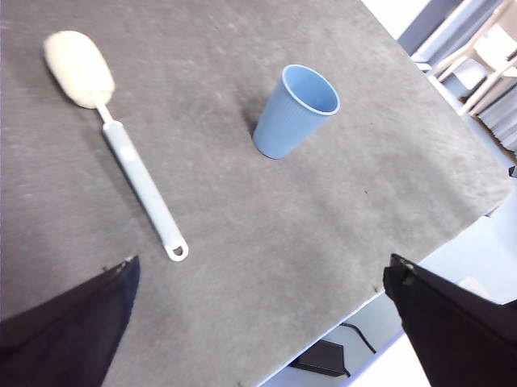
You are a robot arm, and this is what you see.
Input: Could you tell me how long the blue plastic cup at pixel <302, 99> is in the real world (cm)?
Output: around 12.3 cm
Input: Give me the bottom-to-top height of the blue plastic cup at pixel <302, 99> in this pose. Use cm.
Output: around 10.1 cm
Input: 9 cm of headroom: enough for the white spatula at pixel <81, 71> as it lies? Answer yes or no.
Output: yes
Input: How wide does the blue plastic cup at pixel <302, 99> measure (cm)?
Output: around 6.8 cm
